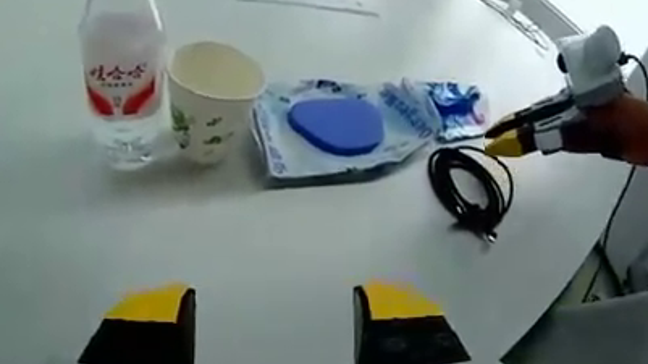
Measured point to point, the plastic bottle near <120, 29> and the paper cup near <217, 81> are 11 cm apart.
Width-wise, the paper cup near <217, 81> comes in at 6 cm.
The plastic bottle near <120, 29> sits 17 cm from the camera.
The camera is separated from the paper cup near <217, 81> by 27 cm.
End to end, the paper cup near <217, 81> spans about 9 cm.
